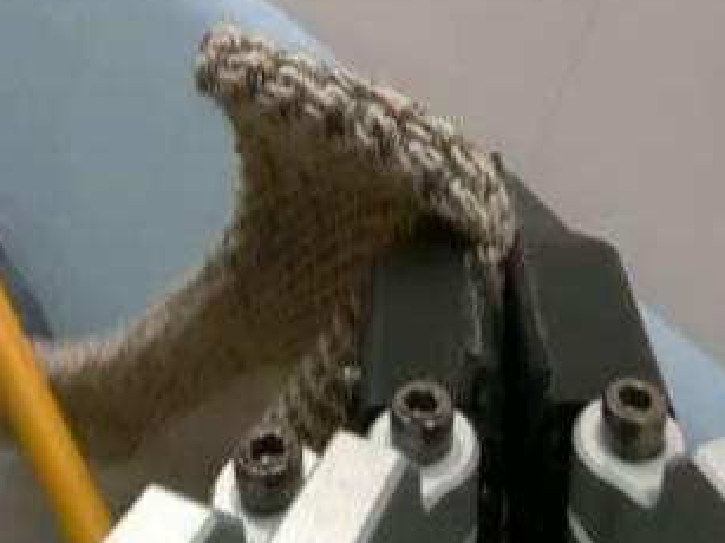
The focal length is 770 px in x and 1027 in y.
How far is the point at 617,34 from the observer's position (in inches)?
27.20

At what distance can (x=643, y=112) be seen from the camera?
681mm

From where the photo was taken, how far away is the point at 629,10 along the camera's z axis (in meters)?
0.682

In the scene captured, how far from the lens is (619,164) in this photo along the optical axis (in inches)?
27.42

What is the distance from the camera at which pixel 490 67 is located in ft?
2.517

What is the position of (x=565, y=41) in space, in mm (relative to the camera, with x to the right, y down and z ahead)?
(195, -166, 721)

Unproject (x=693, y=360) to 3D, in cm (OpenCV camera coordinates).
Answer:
(26.8, 5.3, 60.9)

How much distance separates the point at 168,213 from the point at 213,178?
73 mm

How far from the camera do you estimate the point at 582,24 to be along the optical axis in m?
0.710

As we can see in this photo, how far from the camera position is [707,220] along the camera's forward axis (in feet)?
2.150

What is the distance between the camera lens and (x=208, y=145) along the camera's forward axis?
0.823m

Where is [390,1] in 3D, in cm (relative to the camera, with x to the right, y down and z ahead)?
(3.2, -22.2, 83.1)

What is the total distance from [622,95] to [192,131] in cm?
44.6

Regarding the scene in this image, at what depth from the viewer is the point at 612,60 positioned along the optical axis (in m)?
0.694
